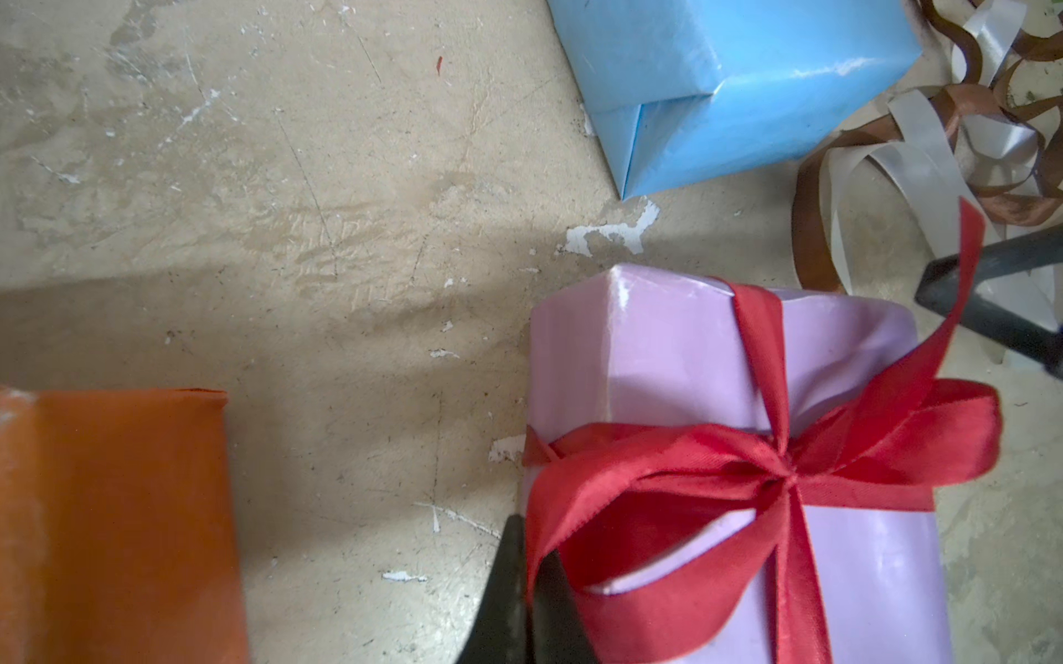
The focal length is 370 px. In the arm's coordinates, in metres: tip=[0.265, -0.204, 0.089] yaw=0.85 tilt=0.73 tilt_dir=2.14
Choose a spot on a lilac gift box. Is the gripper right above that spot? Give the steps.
Lilac gift box: pixel (636, 344)
Going straight down, the gripper lands at: (488, 488)
Gap right in the image: about 0.032 m
Gap up in the image: about 0.048 m
Image right, in the arm's axes = (cos(yaw), sin(yaw)) = (cos(0.85), sin(0.85)) = (0.660, 0.751)
Image up, in the arm's axes = (-sin(yaw), cos(yaw)) = (-0.751, 0.660)
Move = gap right * image right + gap up * image up = 0.032 * (0.660, 0.751) + 0.048 * (-0.751, 0.660) = (-0.015, 0.056) m
New position = tip + move = (0.265, -0.204) + (-0.015, 0.056) = (0.250, -0.148) m
Distance to move = sqrt((-0.015)^2 + 0.056^2) = 0.058 m
Lined up (within 0.02 m)? 0.058 >= 0.02, so no
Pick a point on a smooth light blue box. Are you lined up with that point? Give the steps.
Smooth light blue box: pixel (717, 86)
Going straight down, the gripper lands at: (488, 488)
Gap right in the image: about 0.072 m
Gap up in the image: about 0.142 m
Image right, in the arm's axes = (cos(yaw), sin(yaw)) = (cos(0.85), sin(0.85)) = (0.660, 0.751)
Image up, in the arm's axes = (-sin(yaw), cos(yaw)) = (-0.751, 0.660)
Move = gap right * image right + gap up * image up = 0.072 * (0.660, 0.751) + 0.142 * (-0.751, 0.660) = (-0.059, 0.148) m
New position = tip + move = (0.265, -0.204) + (-0.059, 0.148) = (0.206, -0.056) m
Distance to move = sqrt((-0.059)^2 + 0.148^2) = 0.159 m
Lined up (within 0.02 m)? 0.159 >= 0.02, so no
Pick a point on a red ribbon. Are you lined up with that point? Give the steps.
Red ribbon: pixel (633, 487)
Going straight down, the gripper lands at: (488, 488)
Gap right in the image: about 0.025 m
Gap up in the image: about 0.011 m
Image right, in the arm's axes = (cos(yaw), sin(yaw)) = (cos(0.85), sin(0.85)) = (0.660, 0.751)
Image up, in the arm's axes = (-sin(yaw), cos(yaw)) = (-0.751, 0.660)
Move = gap right * image right + gap up * image up = 0.025 * (0.660, 0.751) + 0.011 * (-0.751, 0.660) = (0.008, 0.026) m
New position = tip + move = (0.265, -0.204) + (0.008, 0.026) = (0.273, -0.178) m
Distance to move = sqrt(0.008^2 + 0.026^2) = 0.027 m
Lined up (within 0.02 m)? 0.027 >= 0.02, so no
